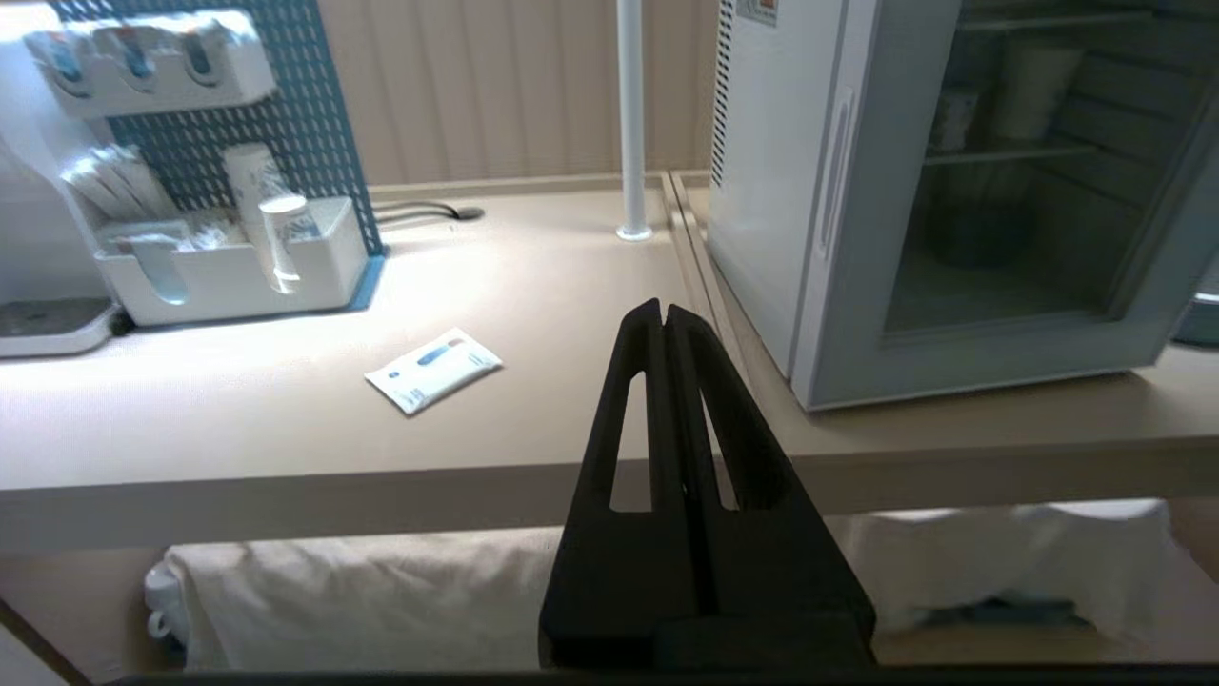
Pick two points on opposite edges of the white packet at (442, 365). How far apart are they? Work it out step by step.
Physical span ~ 11.8 cm
Edges: (386, 395), (481, 346)
Span in the image = sqrt((481 - 386)**2 + (395 - 346)**2) = 107 px
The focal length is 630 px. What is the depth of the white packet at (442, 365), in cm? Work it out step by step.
Distance = focal length * physical span / span in the image = 630 * 11.8 / 107 = 69.5 cm
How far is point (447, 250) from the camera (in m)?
0.96
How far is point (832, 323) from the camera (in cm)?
54.9
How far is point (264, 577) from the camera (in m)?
0.89
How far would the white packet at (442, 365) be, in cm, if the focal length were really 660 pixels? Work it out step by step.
Distance = focal length * physical span / span in the image = 660 * 11.8 / 107 = 72.8 cm
